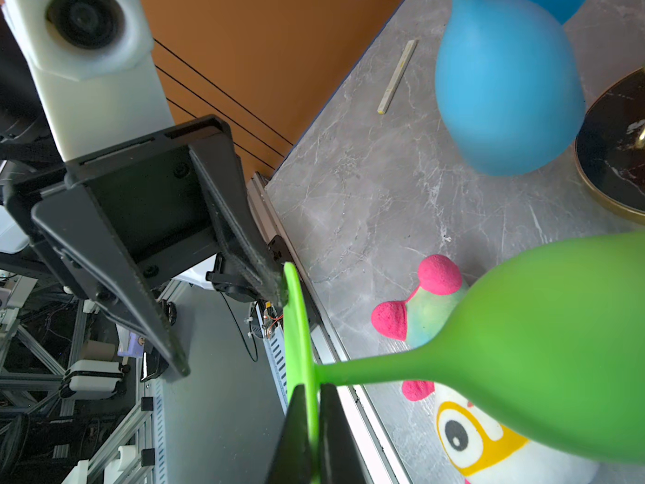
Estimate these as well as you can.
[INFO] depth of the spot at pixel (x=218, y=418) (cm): 57.6
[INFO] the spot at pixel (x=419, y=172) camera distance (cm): 44.8
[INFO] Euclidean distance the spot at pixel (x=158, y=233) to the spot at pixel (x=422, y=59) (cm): 51.3
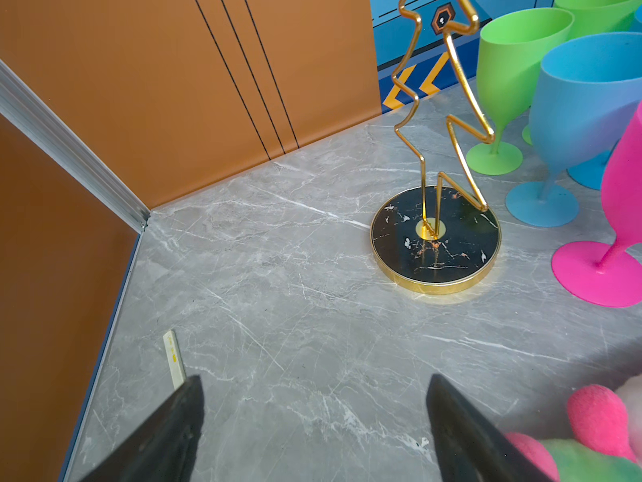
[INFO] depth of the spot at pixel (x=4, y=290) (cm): 35.8
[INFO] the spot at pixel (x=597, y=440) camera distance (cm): 18.2
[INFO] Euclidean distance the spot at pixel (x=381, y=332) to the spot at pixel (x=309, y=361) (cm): 8.9
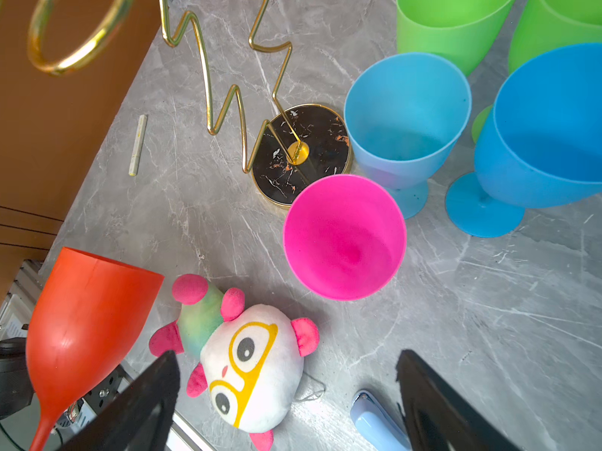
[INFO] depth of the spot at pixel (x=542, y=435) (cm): 24.9
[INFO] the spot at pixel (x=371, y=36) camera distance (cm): 40.0
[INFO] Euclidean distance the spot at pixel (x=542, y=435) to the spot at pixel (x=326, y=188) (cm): 29.2
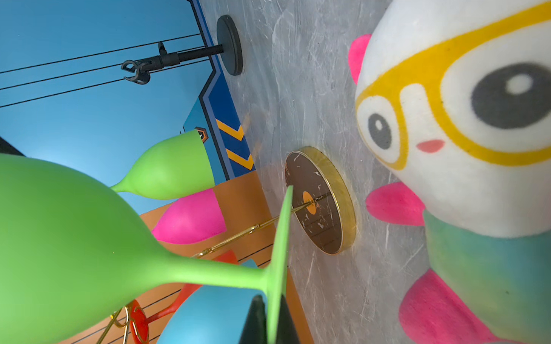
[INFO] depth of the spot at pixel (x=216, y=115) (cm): 70.5
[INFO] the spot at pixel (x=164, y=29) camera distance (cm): 67.8
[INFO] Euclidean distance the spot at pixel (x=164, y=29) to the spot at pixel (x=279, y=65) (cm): 48.5
